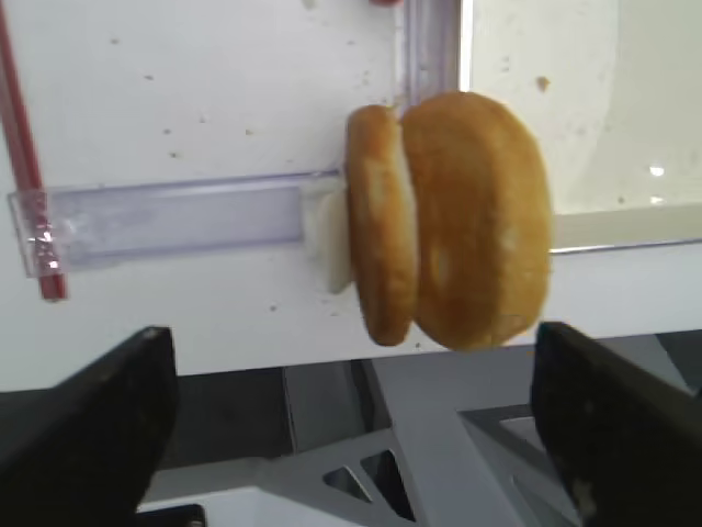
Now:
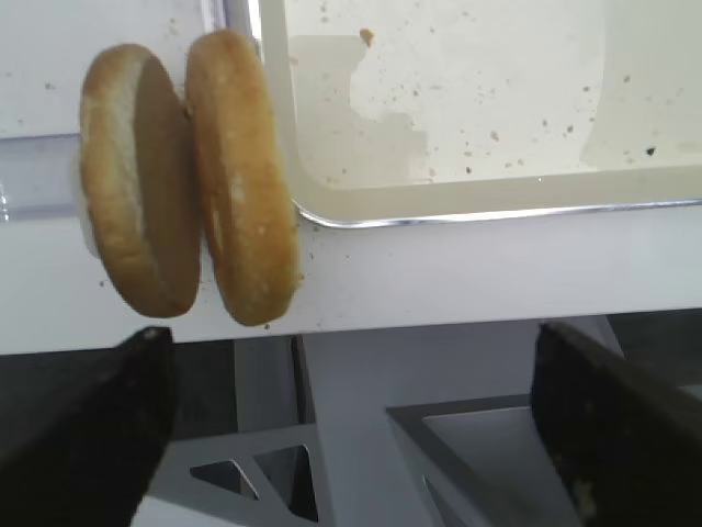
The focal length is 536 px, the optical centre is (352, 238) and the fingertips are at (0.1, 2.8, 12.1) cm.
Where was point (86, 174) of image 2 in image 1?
[381, 228]
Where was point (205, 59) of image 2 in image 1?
[474, 125]
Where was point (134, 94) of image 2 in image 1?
[405, 156]
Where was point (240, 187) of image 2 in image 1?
[513, 238]
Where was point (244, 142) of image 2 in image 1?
[521, 200]
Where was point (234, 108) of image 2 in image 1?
[513, 171]
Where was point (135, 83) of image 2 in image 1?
[402, 146]
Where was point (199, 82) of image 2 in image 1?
[444, 141]
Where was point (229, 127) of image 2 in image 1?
[509, 187]
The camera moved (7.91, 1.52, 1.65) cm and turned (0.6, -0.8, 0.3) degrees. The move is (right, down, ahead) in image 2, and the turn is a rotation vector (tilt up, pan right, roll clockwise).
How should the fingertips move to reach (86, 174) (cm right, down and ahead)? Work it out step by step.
Match in image 1: (381, 228)
Lens distortion: small
Without the rotation = (381, 228) rotated by (-0.6, 0.8, -0.3) degrees = (388, 233)
Shift in x = 388 − 86 = 302 px
Pixels from centre = 388 − 352 = 36 px
Depth = (focal length × move right − pixels from centre × move ahead) ÷ shift = (536 × 7.91 − 36 × 1.65) ÷ 302 = (4239.76 − 59.4) ÷ 302 = 4180.36 ÷ 302 = 13.8 cm
Right of the camera = (x − centre x) × depth ÷ focal length = (86 − 352) × 13.8 ÷ 536 = -6.8 cm
Down from the camera = (y − centre y) × depth ÷ focal length = (174 − 238) × 13.8 ÷ 536 = -1.6 cm
Offset = (right, down, depth) − fingertips = (-6.8, -1.6, 13.8) − (0.1, 2.8, 12.1) = (-6.9, -4.4, 1.7) cm
Between the fingers? no
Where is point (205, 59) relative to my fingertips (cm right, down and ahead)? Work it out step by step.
Match in image 1: (474, 125)
Lens distortion: small
Without the rotation = (474, 125) rotated by (-0.6, 0.8, -0.3) degrees = (481, 130)
Shift in x = 481 − 205 = 276 px
Pixels from centre = 481 − 352 = 129 px
Depth = (focal length × move right − pixels from centre × move ahead) ÷ shift = (536 × 7.91 − 129 × 1.65) ÷ 276 = (4239.76 − 212.85) ÷ 276 = 4026.91 ÷ 276 = 14.6 cm
Right of the camera = (x − centre x) × depth ÷ focal length = (205 − 352) × 14.6 ÷ 536 = -4.0 cm
Down from the camera = (y − centre y) × depth ÷ focal length = (59 − 238) × 14.6 ÷ 536 = -4.9 cm
Offset = (right, down, depth) − fingertips = (-4.0, -4.9, 14.6) − (0.1, 2.8, 12.1) = (-4.1, -7.7, 2.5) cm
Between the fingers? no
